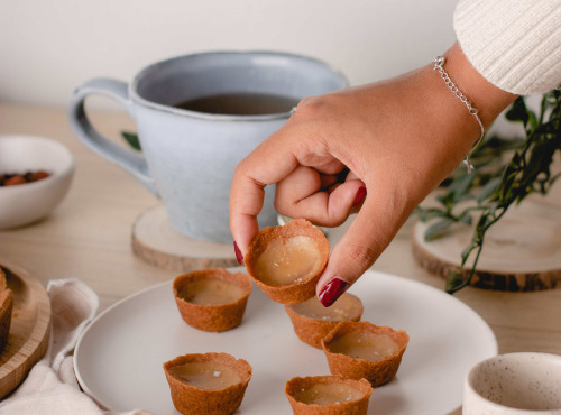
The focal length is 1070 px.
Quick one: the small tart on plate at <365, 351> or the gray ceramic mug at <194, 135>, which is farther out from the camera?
the gray ceramic mug

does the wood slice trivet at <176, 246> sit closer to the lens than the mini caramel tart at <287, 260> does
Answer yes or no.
no

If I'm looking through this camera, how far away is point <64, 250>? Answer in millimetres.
about 642 millimetres

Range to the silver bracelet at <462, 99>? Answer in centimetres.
about 48.3 centimetres

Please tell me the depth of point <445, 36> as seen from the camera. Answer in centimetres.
about 79.1 centimetres

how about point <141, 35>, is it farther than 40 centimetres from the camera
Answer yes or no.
yes

